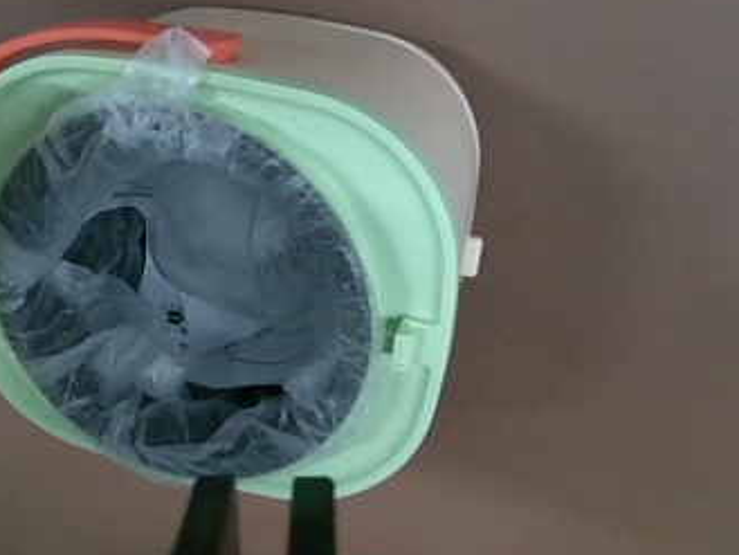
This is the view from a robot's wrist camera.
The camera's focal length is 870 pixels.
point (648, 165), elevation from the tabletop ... 0 millimetres
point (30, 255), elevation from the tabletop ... 164 millimetres
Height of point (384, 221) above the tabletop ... 168 millimetres
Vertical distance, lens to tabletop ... 411 millimetres
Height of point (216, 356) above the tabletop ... 164 millimetres
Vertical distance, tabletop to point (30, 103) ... 155 millimetres
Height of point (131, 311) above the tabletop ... 161 millimetres
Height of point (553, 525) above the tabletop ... 0 millimetres
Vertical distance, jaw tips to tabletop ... 293 millimetres
